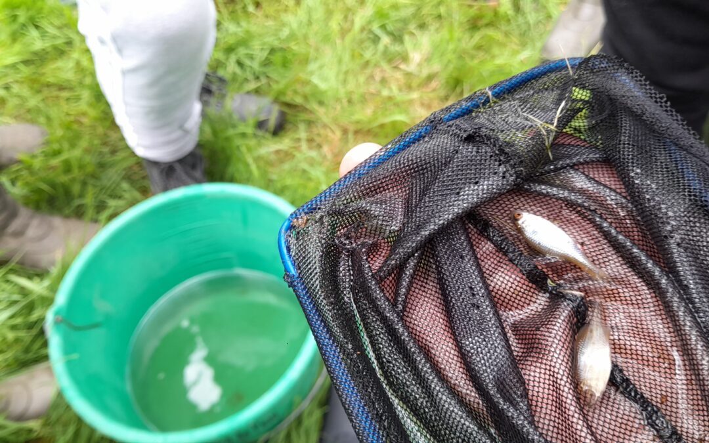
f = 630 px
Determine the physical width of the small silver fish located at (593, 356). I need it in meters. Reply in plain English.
The small silver fish located at (593, 356) is roughly 0.02 meters across.
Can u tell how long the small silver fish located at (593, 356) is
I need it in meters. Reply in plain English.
The length of the small silver fish located at (593, 356) is about 0.06 meters.
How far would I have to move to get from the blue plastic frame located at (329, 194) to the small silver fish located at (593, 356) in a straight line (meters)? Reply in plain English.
The actual distance between the blue plastic frame located at (329, 194) and the small silver fish located at (593, 356) is close to 0.18 meters.
